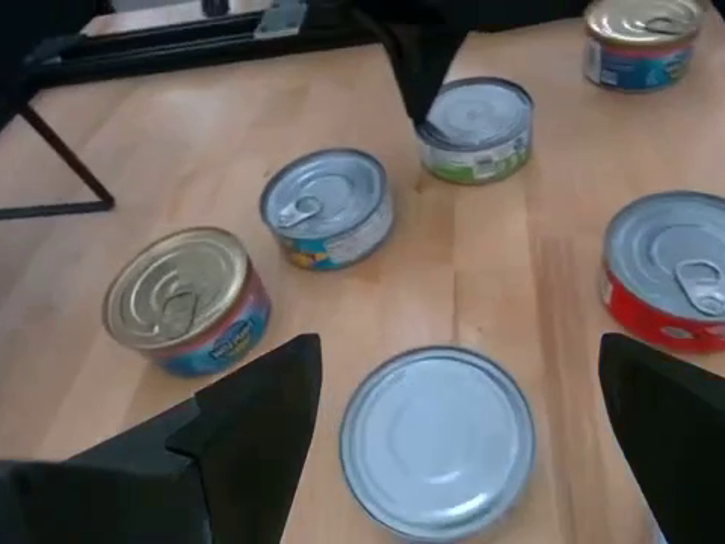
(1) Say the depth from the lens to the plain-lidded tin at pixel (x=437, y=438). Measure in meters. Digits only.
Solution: 0.208
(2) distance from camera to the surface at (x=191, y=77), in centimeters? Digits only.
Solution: 55.1
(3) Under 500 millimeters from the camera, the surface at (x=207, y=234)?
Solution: yep
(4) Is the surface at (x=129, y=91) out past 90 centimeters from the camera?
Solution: nope
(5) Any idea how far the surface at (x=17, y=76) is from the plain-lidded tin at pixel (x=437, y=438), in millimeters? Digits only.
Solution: 660
